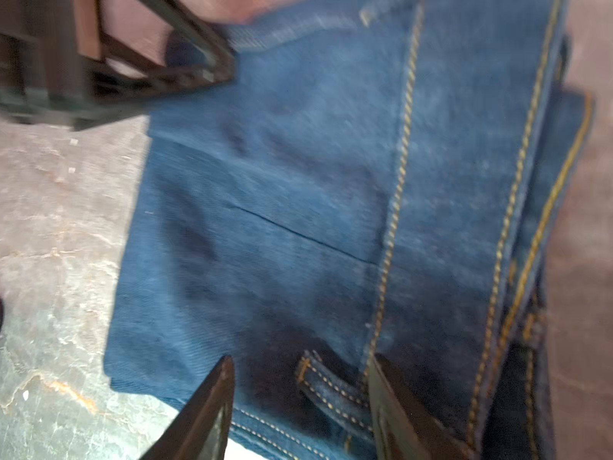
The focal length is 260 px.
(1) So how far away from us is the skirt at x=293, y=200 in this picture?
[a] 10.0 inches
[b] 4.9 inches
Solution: b
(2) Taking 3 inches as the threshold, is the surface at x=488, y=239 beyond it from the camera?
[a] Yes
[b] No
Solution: a
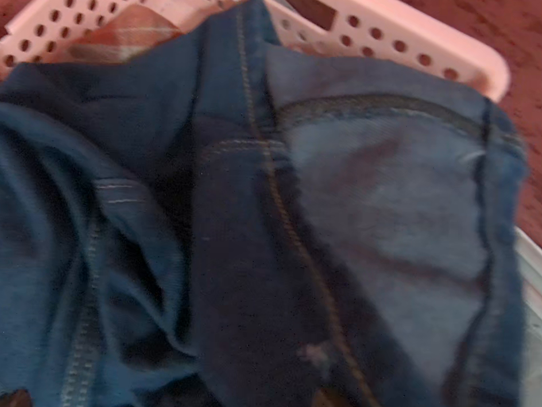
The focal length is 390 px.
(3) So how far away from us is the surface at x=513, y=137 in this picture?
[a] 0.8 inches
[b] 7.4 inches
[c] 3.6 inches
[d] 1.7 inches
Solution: b
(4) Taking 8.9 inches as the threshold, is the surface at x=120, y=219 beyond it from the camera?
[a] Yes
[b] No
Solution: b
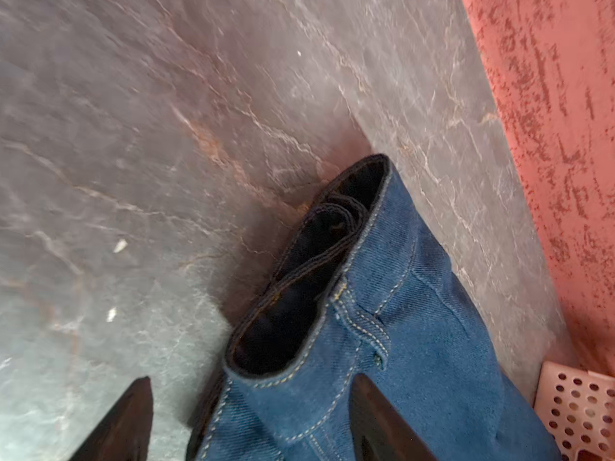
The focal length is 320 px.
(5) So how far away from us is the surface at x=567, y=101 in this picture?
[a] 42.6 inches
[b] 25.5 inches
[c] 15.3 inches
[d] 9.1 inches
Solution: c
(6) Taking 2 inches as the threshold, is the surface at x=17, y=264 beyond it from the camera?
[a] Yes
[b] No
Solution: a
